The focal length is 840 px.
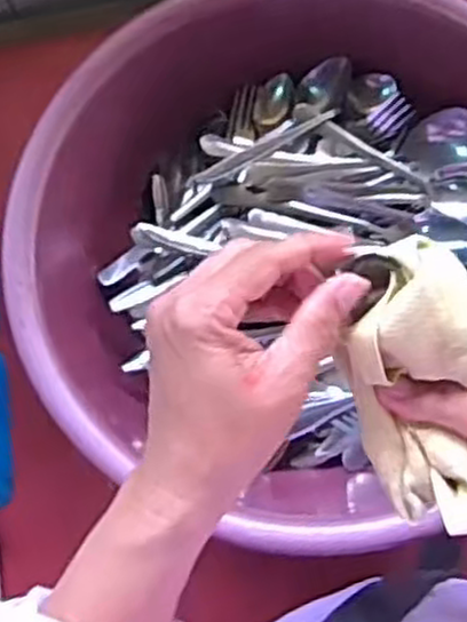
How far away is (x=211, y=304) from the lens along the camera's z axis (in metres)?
0.313

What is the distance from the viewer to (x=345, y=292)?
33.2 cm

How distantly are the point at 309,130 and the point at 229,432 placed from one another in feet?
1.230

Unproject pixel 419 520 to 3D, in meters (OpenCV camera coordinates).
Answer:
(0.080, 0.090, 0.358)

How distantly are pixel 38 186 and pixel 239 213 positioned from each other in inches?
5.72

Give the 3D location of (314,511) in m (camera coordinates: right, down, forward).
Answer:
(0.060, 0.146, 0.616)

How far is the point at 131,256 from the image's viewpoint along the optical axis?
0.635 metres

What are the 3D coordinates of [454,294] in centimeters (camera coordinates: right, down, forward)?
(8.7, -0.7, 32.6)

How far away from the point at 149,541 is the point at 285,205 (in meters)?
0.354

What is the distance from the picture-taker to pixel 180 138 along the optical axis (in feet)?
2.260

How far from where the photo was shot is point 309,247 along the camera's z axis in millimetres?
330

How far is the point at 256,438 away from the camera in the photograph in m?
0.316

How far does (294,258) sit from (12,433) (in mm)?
404

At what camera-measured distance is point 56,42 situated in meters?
0.826

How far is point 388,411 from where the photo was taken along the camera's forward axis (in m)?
0.358

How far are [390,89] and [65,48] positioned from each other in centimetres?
34.8

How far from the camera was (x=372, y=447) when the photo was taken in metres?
0.366

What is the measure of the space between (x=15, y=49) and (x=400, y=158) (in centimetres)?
40.4

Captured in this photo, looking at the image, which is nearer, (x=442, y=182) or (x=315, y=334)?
(x=315, y=334)
